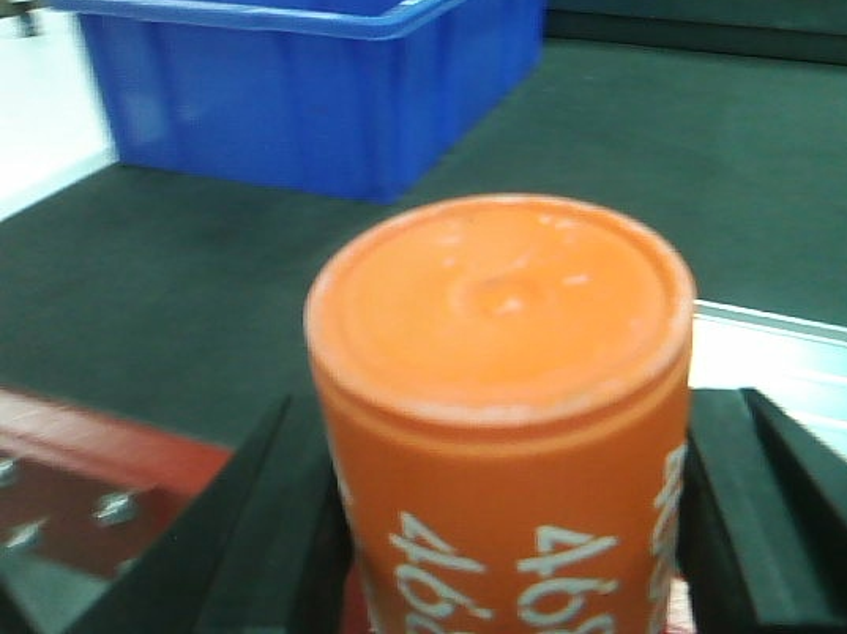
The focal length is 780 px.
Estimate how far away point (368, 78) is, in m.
0.638
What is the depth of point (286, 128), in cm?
65.9
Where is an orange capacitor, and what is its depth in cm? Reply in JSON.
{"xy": [499, 338], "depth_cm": 8.1}
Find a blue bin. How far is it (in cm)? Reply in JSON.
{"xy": [320, 59], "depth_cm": 63.2}
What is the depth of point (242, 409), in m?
0.480
